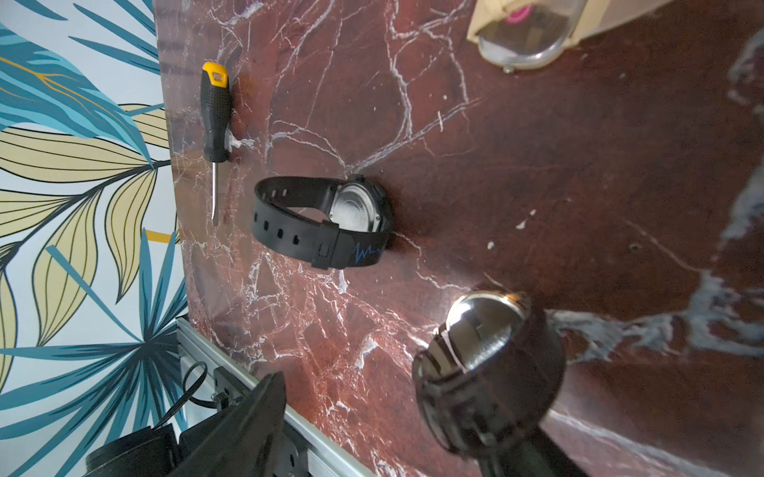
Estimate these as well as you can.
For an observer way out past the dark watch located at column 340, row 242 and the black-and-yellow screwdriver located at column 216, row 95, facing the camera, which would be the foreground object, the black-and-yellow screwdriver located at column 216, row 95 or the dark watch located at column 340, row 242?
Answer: The black-and-yellow screwdriver.
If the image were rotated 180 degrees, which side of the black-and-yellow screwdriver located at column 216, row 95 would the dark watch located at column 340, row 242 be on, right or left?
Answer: Left.
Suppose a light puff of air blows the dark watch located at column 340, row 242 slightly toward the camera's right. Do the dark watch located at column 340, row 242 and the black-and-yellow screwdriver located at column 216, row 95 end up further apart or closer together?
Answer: Further apart.
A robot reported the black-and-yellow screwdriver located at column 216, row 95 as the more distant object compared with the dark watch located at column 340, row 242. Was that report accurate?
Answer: Yes.
